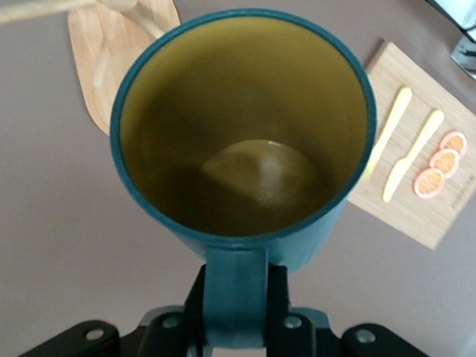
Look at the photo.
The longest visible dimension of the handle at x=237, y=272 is 2.8 centimetres.
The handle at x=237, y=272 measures 1.8 centimetres across.
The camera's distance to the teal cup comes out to 19.8 centimetres.
